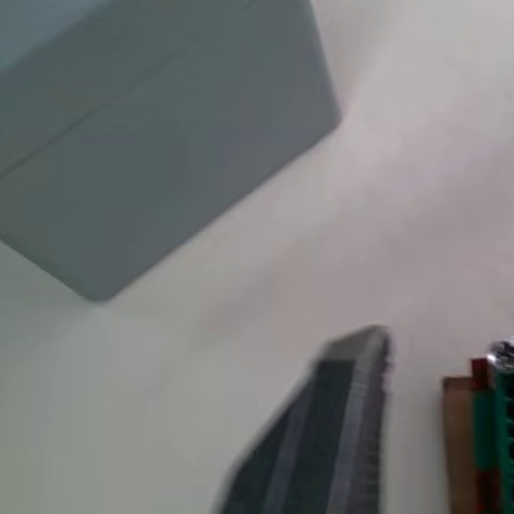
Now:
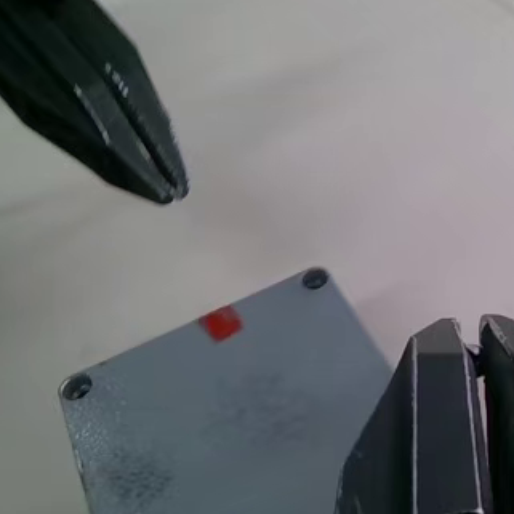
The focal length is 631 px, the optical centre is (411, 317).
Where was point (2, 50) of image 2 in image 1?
out of view
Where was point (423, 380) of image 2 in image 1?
on the gripper
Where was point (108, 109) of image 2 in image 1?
out of view
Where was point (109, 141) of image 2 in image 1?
out of view
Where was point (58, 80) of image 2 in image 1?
out of view
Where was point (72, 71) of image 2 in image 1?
out of view
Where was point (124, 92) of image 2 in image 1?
out of view
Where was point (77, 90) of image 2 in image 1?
out of view
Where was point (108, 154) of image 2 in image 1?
out of view
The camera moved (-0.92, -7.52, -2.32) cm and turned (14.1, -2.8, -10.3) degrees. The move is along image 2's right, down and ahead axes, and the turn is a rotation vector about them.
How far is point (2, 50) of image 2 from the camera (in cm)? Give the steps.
In image 1: out of view, so can't triangulate
Depth ≈ 14.4 cm
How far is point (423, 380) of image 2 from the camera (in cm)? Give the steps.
In image 1: it moves with the camera, so can't triangulate
Depth ≈ 7.4 cm
